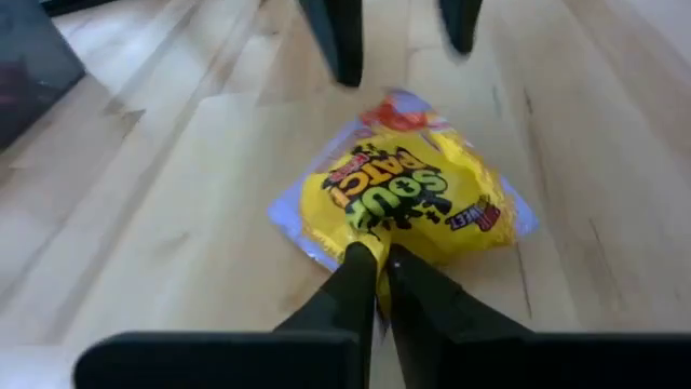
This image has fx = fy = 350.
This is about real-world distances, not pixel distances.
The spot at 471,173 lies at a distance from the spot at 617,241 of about 4.8 cm.
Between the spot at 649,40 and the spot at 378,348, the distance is 18.3 cm.
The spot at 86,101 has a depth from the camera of 27.0 cm.
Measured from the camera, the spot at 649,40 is 15.9 cm away.
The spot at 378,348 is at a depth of 10.0 cm.
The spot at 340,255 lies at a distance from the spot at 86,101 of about 27.5 cm.
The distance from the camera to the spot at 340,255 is 10.9 cm.
